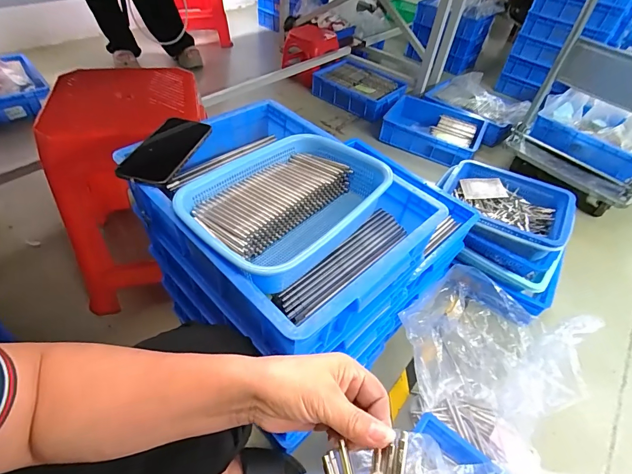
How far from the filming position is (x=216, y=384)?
28.3cm

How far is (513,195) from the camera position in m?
0.978

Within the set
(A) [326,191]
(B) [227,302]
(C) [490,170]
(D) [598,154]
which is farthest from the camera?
(D) [598,154]

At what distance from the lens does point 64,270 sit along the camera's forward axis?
914 millimetres

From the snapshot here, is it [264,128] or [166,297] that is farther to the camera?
[166,297]

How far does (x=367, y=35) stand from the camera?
215.2cm

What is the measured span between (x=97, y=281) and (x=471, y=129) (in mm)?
1496

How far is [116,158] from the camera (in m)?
0.511

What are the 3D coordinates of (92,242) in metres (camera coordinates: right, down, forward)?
(-0.488, 0.012, 0.770)

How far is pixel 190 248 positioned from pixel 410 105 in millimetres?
1458

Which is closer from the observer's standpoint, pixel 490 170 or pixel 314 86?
pixel 490 170

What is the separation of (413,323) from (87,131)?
0.785 m

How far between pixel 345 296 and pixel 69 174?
0.592 metres

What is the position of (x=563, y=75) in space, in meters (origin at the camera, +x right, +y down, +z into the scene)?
(0.809, -0.526, 1.153)

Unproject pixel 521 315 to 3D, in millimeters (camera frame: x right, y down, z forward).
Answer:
(539, 205, 927)

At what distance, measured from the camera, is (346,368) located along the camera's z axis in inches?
11.69

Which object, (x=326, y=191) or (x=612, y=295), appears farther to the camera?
(x=612, y=295)

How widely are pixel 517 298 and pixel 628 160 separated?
0.729 m

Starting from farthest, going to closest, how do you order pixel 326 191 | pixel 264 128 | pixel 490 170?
1. pixel 490 170
2. pixel 264 128
3. pixel 326 191

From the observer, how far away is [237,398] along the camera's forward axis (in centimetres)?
28.5

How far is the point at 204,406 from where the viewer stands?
288mm

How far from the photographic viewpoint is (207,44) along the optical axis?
2.070 meters

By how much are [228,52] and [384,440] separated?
7.315 ft
